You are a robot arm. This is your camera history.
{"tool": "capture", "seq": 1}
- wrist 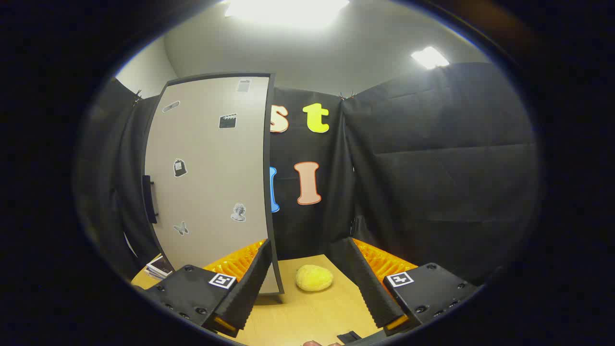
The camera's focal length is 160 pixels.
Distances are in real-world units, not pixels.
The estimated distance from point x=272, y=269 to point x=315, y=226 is 732 millimetres.
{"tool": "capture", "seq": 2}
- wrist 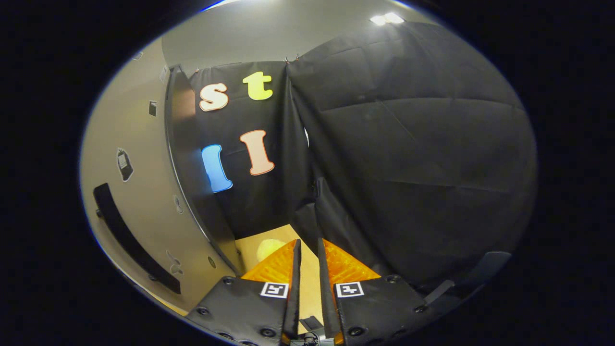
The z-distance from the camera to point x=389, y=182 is 597 millimetres.
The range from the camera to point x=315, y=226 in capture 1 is 1102 millimetres.
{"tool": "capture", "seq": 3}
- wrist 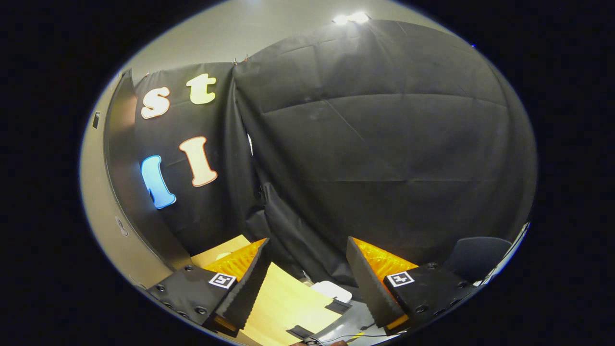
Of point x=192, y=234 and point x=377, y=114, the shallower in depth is point x=377, y=114.
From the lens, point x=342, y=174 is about 622 millimetres away.
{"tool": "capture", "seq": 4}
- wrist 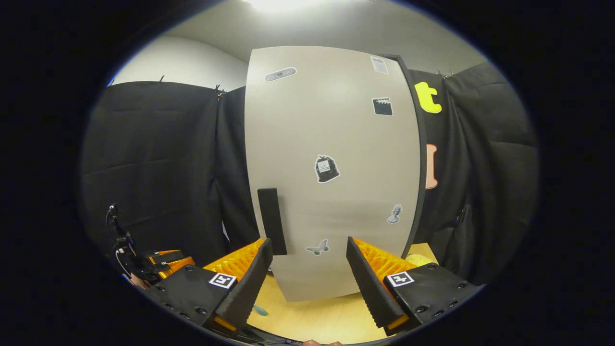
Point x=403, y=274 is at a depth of 61 millimetres.
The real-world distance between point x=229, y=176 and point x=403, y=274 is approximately 1137 millimetres.
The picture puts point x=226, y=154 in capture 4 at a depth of 993 millimetres.
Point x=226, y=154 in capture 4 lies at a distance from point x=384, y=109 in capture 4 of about 1051 millimetres.
